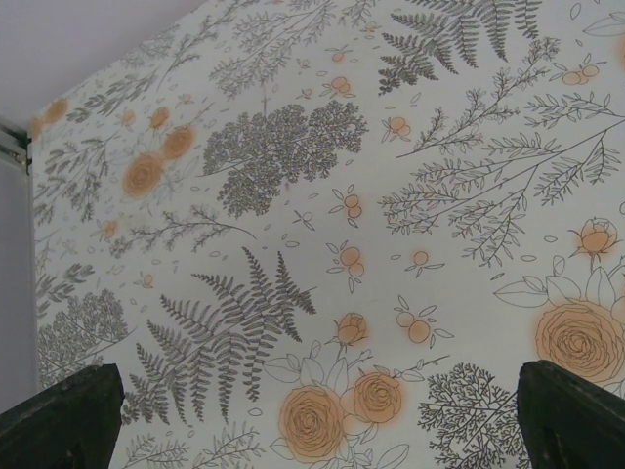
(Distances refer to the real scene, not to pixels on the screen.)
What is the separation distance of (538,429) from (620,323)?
0.506 feet

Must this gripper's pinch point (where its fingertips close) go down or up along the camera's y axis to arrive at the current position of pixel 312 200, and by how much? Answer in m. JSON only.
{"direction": "up", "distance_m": 0.057}

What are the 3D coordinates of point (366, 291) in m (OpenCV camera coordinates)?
(0.032, 0.034, 0.252)

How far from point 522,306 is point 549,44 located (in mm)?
165

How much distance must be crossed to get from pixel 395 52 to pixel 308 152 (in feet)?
0.313

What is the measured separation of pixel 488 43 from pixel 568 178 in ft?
0.352

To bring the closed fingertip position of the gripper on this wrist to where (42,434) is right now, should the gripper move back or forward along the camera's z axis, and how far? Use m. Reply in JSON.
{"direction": "back", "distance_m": 0.028}

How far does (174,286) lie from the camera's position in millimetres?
302

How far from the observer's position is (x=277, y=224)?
28.8 centimetres

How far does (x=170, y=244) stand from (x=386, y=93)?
19.1 centimetres

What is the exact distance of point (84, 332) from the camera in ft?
1.042

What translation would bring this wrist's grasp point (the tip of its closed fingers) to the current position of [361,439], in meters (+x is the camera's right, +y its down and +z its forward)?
(0.025, 0.076, 0.132)

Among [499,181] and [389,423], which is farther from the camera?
[499,181]

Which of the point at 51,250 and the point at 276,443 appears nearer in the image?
the point at 276,443

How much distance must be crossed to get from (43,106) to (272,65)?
0.922 feet

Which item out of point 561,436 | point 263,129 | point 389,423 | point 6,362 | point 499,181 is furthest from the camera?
point 6,362

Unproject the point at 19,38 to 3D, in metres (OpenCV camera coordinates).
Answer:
(-0.270, -0.180, 0.381)

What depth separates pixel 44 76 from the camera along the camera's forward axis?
0.422 metres

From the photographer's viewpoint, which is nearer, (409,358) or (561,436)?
(561,436)

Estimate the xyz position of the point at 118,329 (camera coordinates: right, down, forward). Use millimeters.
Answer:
(-142, 70, 307)

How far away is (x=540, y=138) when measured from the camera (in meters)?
0.245

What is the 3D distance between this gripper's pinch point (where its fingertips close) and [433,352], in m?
0.151

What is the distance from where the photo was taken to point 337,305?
25.6cm

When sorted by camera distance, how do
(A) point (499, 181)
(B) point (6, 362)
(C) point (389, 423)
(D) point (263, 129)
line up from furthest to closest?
(B) point (6, 362) → (D) point (263, 129) → (A) point (499, 181) → (C) point (389, 423)

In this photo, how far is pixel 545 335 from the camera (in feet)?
0.698

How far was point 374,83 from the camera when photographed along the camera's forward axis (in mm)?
298

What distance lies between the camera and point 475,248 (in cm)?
23.8
